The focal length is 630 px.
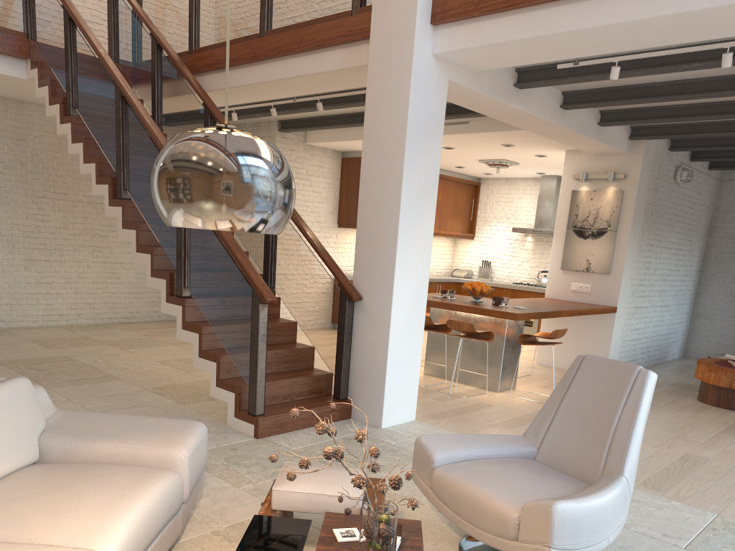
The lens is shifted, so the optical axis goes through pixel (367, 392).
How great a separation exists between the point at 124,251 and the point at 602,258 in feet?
22.0

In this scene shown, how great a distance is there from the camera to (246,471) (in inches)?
158

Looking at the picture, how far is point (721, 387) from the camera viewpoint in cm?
685

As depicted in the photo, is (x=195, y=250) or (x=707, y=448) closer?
(x=195, y=250)

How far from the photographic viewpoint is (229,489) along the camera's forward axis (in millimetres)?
3707

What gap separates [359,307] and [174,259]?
159cm

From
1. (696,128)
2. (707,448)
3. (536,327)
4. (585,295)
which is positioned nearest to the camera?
(707,448)

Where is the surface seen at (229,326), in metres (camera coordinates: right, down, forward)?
(-1.06, -0.50, 4.79)

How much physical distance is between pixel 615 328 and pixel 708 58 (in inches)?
153

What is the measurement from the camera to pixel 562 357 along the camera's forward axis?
845cm

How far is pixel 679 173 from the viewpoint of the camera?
8270mm

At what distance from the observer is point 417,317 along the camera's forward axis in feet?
17.0

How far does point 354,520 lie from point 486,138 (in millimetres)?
6423

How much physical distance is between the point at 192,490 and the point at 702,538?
9.28 feet

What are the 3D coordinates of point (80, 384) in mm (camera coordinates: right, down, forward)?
(-2652, -73, 5788)

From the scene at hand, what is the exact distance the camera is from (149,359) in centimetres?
705

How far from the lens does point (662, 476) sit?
4522 mm

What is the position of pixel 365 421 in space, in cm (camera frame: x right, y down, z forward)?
(-2, 25, 526)

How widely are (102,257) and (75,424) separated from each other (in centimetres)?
671

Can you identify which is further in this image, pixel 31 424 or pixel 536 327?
pixel 536 327

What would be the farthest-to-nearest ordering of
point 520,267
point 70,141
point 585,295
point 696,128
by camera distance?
point 520,267 → point 585,295 → point 696,128 → point 70,141

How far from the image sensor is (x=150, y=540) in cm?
255

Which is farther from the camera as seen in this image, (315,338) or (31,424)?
(315,338)
